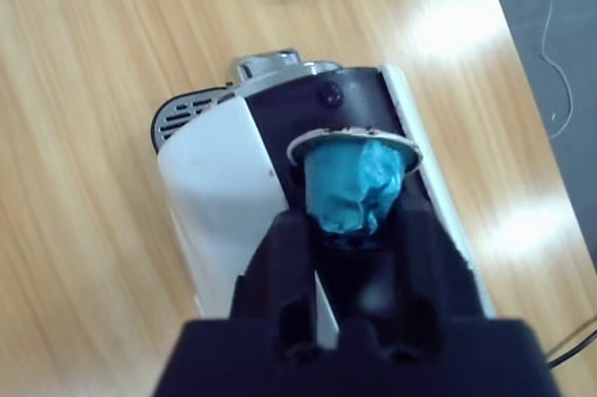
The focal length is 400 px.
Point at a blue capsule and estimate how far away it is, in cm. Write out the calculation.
Position in the image: (352, 191)
Edges: (354, 128), (359, 237)
Span in pixels = sqrt((359 - 354)^2 + (237 - 128)^2) = 109 px
Physical span: about 2.7 cm
Distance = focal length * physical span / span in pixels = 400 * 2.7 / 109 = 9.9 cm
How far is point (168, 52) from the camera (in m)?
0.313
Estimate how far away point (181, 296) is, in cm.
29.9
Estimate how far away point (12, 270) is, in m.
0.259
